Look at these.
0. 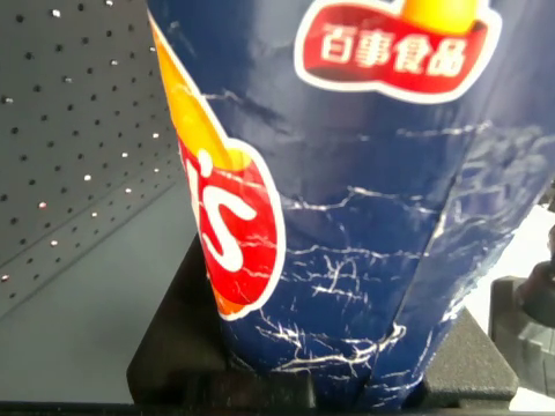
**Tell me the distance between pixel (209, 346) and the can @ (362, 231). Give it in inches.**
1.7 inches.

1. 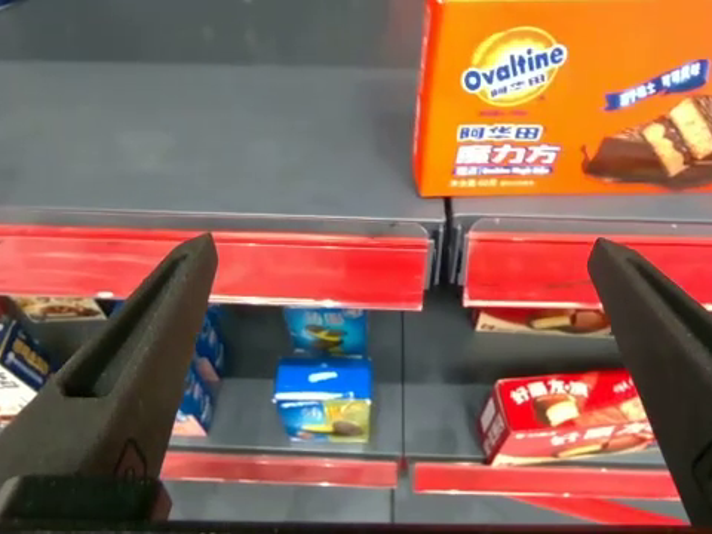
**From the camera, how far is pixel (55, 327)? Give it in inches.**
25.4 inches.

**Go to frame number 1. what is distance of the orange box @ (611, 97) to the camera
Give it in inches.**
7.6 inches.

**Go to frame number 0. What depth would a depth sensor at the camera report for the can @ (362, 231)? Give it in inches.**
1.9 inches.

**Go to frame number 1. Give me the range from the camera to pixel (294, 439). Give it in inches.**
22.4 inches.

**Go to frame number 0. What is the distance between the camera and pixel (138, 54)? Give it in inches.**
13.2 inches.

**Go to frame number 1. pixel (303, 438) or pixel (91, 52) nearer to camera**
Pixel (91, 52).

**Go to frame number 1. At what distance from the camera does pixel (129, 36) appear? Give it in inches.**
13.7 inches.

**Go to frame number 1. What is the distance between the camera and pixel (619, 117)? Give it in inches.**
7.9 inches.

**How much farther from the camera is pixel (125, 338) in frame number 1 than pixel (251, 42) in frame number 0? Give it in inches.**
2.0 inches.

